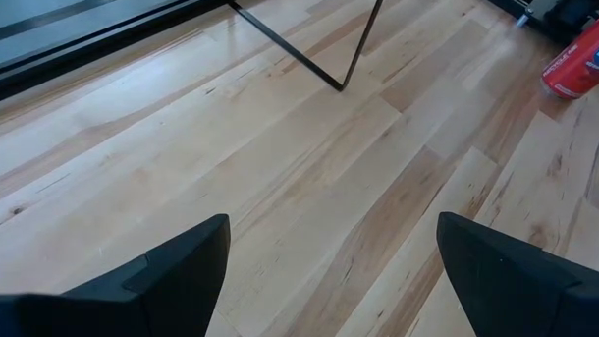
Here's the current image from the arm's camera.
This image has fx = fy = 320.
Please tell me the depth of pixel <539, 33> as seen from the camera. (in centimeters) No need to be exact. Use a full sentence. Seen from the camera, pixel <539, 33> lies at a depth of 55 cm.
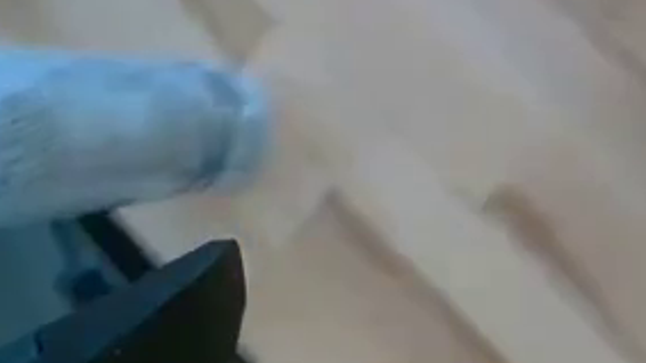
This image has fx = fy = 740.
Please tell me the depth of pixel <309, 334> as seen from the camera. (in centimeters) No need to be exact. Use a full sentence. Seen from the camera, pixel <309, 334> lies at a depth of 36 cm.
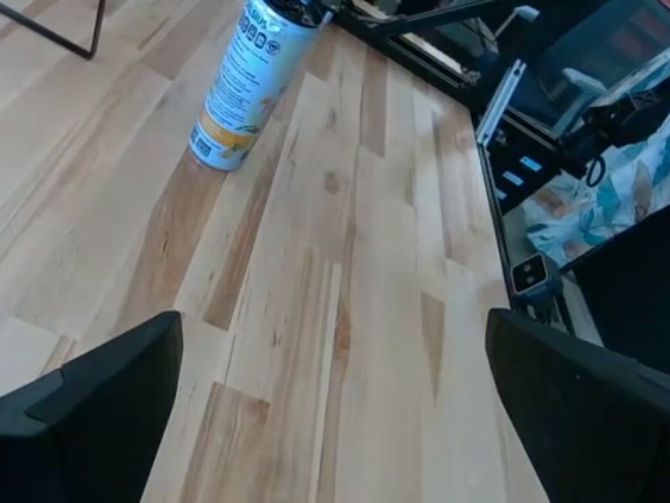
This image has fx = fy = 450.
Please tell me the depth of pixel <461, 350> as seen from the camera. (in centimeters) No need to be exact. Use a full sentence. Seen from the camera, pixel <461, 350> lies at a depth of 46 cm.
